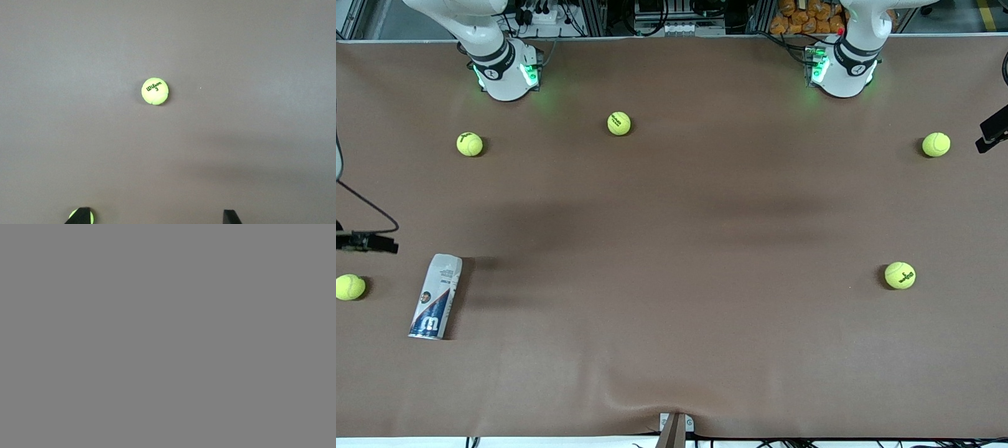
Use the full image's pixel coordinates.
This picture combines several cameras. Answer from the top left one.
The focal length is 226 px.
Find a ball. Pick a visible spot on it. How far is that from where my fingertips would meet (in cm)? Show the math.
Where the fingertips would meet: at (157, 222), depth: about 16.4 cm
Ball: at (155, 91), depth: about 55.7 cm
Ahead = object depth - fingertip depth = 55.7 - 16.4 = 39.3 cm
Right of the fingertips: about -2.9 cm
Down from the fingertips: about -17.5 cm
Distance = sqrt(ahead^2 + right^2 + down^2) = sqrt(39.3^2 + (-2.9)^2 + (-17.5)^2) = 43.1 cm
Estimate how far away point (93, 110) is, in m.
0.623
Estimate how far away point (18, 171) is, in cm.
64.8
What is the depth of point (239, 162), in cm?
64.1
